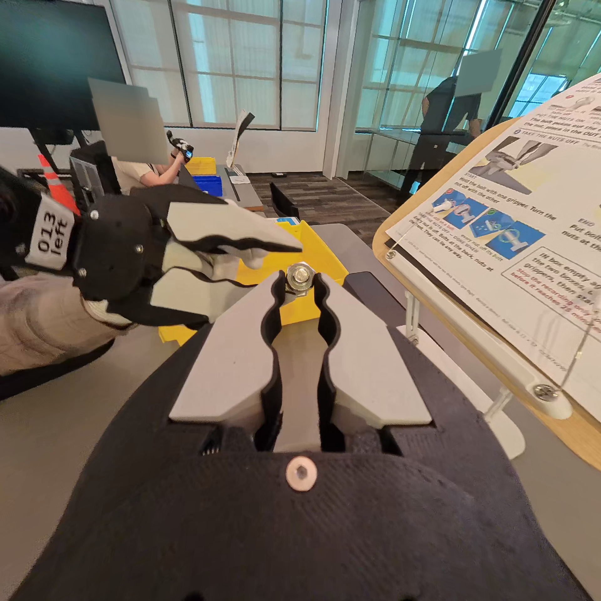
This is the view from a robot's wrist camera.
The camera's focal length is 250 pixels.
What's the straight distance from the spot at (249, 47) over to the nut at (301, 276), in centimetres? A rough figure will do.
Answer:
541 centimeters
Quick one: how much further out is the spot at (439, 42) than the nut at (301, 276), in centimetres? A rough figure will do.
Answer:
408 centimeters
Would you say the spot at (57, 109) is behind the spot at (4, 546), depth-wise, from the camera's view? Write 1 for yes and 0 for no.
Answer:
1
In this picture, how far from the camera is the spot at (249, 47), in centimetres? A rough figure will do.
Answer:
386 centimeters
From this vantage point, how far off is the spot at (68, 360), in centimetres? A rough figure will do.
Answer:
34 centimeters
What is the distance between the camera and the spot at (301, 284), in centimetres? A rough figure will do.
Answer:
14 centimeters
